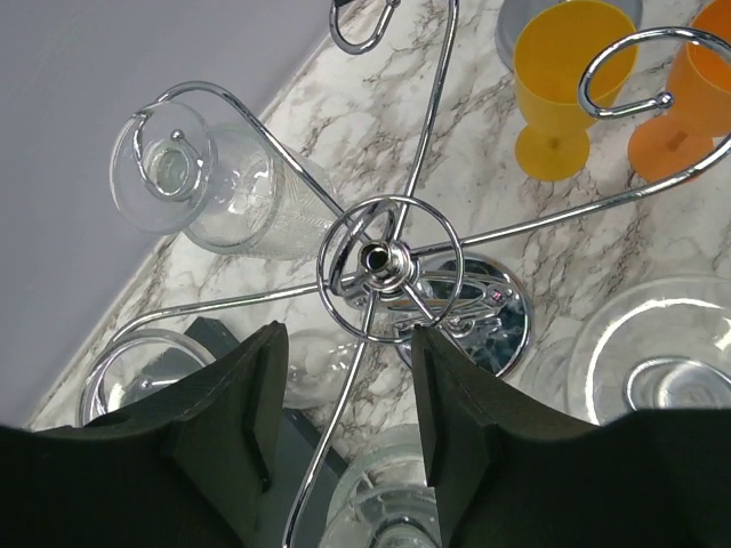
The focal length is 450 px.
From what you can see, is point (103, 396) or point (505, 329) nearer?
point (103, 396)

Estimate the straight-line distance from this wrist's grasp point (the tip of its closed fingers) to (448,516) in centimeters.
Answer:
6.8

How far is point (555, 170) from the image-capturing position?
46.9cm

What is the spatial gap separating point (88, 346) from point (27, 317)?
0.302ft

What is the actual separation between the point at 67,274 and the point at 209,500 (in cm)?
56.9

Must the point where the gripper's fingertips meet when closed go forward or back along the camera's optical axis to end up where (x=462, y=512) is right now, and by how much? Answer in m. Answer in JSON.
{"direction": "back", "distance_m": 0.070}

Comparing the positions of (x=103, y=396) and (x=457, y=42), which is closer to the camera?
(x=103, y=396)

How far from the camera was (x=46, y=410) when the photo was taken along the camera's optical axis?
0.61 m

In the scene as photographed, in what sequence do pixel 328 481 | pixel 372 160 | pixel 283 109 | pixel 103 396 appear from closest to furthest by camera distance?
pixel 103 396, pixel 328 481, pixel 372 160, pixel 283 109

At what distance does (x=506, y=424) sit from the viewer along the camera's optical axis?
7.0 centimetres

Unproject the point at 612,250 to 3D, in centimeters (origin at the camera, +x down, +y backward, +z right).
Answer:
(-2.9, -44.5, 24.4)

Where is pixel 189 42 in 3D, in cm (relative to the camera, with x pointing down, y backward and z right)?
(-24.9, -46.6, -19.0)

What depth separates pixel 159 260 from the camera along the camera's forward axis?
1.962 ft

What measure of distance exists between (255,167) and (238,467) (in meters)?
0.15

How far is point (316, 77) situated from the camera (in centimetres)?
57.7

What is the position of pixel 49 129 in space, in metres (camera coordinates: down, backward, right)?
(-0.142, -0.419, -0.303)

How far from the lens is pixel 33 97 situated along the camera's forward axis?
39.3 cm

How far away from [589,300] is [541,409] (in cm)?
40.9

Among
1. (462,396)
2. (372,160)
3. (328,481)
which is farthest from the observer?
(372,160)

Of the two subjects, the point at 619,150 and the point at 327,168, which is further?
the point at 327,168

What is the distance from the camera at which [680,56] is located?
31.5 centimetres

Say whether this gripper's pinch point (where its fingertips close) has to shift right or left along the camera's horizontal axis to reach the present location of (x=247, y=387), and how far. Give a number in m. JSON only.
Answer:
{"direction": "left", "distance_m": 0.022}

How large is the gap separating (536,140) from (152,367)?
44.1cm

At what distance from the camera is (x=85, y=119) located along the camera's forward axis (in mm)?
437

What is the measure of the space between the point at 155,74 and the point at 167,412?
48.9cm

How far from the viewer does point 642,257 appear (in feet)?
1.43

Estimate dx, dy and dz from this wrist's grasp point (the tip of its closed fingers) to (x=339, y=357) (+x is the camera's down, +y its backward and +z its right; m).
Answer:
(0.069, -0.355, -0.026)
